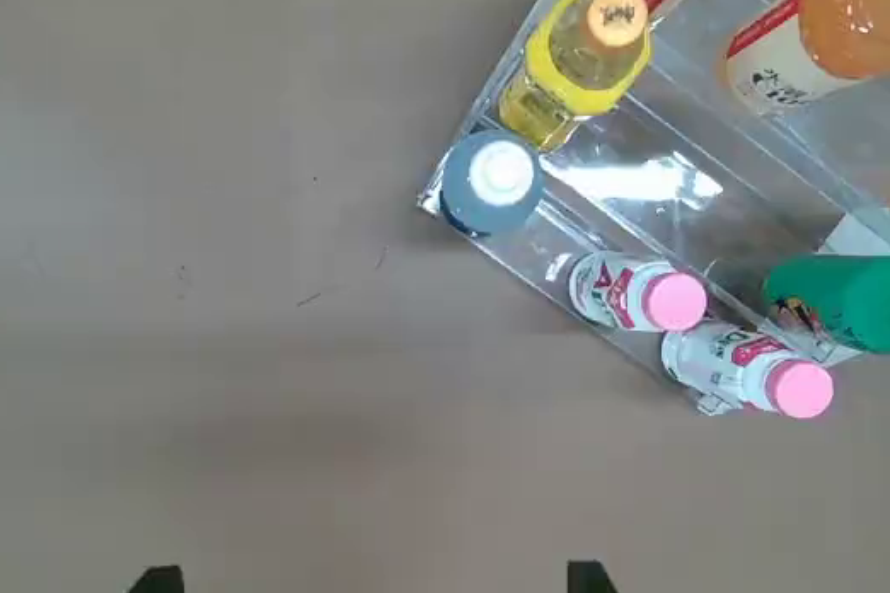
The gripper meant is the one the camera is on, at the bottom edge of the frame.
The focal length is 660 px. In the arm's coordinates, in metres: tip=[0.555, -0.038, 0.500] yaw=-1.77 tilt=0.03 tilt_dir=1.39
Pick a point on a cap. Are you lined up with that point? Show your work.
Cap: at (797, 385)
Spot straight below the gripper: (424, 333)
Offset right in the image ≈ 0.258 m
Offset up in the image ≈ -0.016 m
Image right, in the arm's axes = (cos(yaw), sin(yaw)) = (cos(-1.77), sin(-1.77)) = (-0.198, -0.980)
Image up, in the arm's axes = (-sin(yaw), cos(yaw)) = (0.980, -0.198)
Move = offset right × image right + offset up × image up = 0.258 × (-0.198, -0.980) + (-0.016) × (0.980, -0.198) = (-0.067, -0.250) m
Target = tip + move = (0.555, -0.038) + (-0.067, -0.250) = (0.488, -0.288) m
Distance to move = √((-0.067)² + (-0.250)²) = 0.259 m
Lined up (within 0.02 m)? 0.259 ≥ 0.02, so no
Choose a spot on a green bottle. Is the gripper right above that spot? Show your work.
Green bottle: at (877, 304)
Spot straight below the gripper: (424, 333)
Offset right in the image ≈ 0.291 m
Offset up in the image ≈ 0.041 m
Image right, in the arm's axes = (cos(yaw), sin(yaw)) = (cos(-1.77), sin(-1.77)) = (-0.198, -0.980)
Image up, in the arm's axes = (-sin(yaw), cos(yaw)) = (0.980, -0.198)
Move = offset right × image right + offset up × image up = 0.291 × (-0.198, -0.980) + 0.041 × (0.980, -0.198) = (-0.017, -0.293) m
Target = tip + move = (0.555, -0.038) + (-0.017, -0.293) = (0.538, -0.331) m
Distance to move = √((-0.017)² + (-0.293)²) = 0.293 m
Lined up (within 0.02 m)? 0.293 ≥ 0.02, so no
